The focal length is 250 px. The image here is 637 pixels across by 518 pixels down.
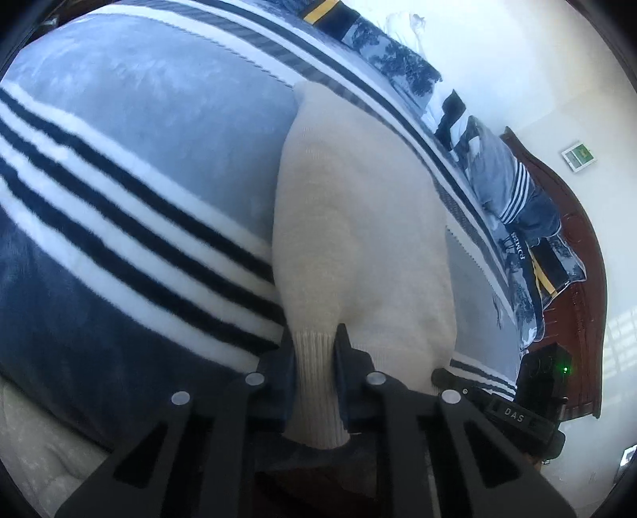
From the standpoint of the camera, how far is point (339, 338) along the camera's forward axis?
113mm

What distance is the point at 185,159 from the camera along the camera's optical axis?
0.148m

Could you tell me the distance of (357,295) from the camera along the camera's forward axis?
154mm

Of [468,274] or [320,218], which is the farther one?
[468,274]

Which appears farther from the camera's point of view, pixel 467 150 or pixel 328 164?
pixel 467 150

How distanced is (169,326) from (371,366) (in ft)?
0.345

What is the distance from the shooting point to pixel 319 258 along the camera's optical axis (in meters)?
0.134

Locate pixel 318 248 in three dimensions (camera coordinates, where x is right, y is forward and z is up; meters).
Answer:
(0.002, 0.136, 0.011)

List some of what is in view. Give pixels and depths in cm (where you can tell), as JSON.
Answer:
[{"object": "cream knit sweater", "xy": [358, 223], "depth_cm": 17.0}, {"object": "dark wooden headboard", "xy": [589, 247]}, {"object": "cream cloth", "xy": [36, 450]}]

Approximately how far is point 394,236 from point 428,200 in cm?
11.3

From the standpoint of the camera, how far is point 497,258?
748 millimetres

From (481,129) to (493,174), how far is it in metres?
0.201

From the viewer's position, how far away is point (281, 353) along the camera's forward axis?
10.0 centimetres

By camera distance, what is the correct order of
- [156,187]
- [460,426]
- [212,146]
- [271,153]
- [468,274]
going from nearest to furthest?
[460,426]
[156,187]
[212,146]
[271,153]
[468,274]

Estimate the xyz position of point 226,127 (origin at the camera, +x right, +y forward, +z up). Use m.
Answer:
(-0.077, 0.178, 0.121)

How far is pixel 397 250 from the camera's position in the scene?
7.83 inches

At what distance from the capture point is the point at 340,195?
163 mm

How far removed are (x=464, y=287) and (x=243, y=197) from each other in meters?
0.402
